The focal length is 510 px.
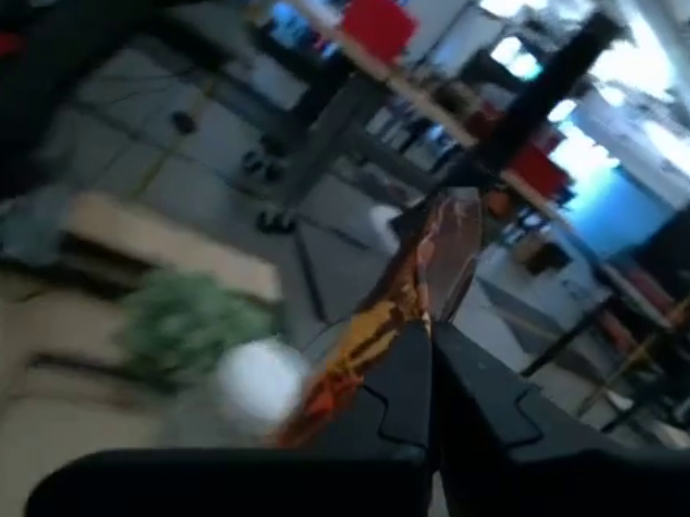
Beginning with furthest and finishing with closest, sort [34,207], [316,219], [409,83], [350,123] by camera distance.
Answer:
[316,219], [350,123], [409,83], [34,207]

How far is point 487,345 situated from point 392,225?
1736 millimetres

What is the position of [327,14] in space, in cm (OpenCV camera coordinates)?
(-6.9, -97.4, 201.3)

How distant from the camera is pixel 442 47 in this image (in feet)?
12.95

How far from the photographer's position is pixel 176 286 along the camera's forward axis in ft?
1.51

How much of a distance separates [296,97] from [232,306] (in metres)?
2.50

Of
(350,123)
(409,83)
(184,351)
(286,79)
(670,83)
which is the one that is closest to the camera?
(184,351)

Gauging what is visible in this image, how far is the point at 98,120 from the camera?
89.10 inches

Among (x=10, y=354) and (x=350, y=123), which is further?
(x=350, y=123)

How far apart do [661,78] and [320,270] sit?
3.74m

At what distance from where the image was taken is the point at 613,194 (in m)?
4.59

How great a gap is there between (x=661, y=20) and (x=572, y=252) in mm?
2205

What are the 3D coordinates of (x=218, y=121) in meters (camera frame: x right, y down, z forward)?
(-0.768, -0.837, 3.139)

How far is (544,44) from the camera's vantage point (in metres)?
3.82

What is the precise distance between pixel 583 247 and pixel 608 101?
1.41m

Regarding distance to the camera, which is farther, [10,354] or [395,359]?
[10,354]

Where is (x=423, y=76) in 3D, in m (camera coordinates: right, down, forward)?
(0.390, -0.897, 2.463)

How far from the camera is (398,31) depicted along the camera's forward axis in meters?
2.06

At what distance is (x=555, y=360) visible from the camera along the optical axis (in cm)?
355.0

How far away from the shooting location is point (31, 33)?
0.42m

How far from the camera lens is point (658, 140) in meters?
4.48

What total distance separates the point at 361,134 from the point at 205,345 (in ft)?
7.19

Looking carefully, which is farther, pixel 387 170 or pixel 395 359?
pixel 387 170
